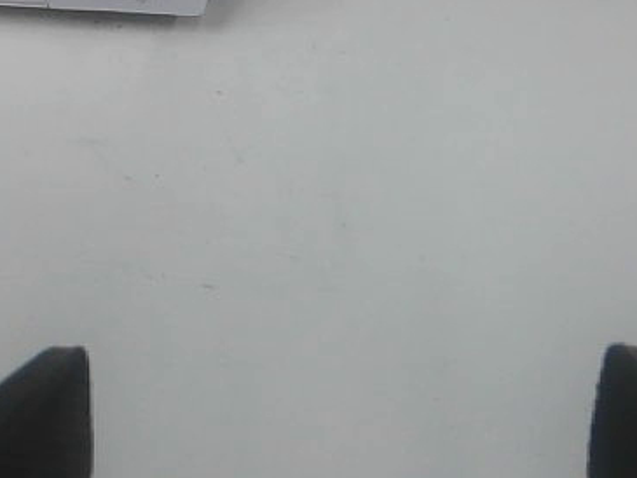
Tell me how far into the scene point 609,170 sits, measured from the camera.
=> Approximately 0.467 meters.
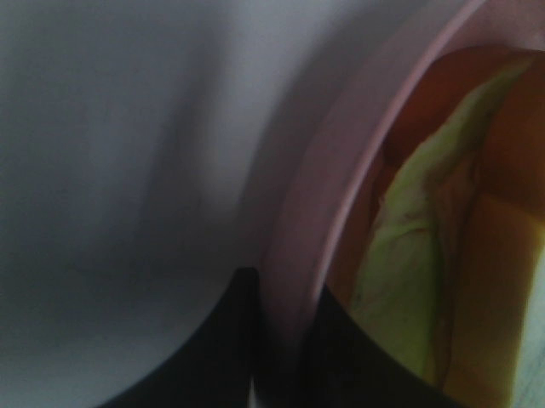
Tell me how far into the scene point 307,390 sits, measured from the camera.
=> Approximately 0.083 meters.
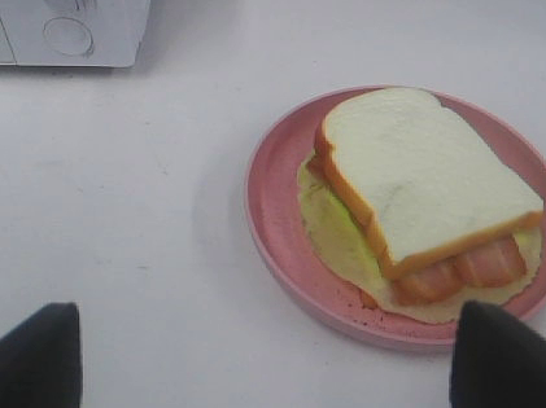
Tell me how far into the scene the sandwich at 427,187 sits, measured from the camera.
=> Approximately 0.396 meters.
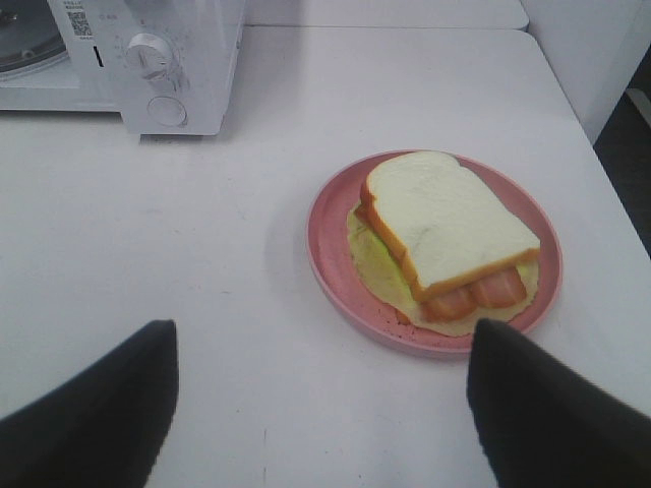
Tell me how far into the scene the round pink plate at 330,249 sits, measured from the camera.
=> Approximately 0.439 meters.
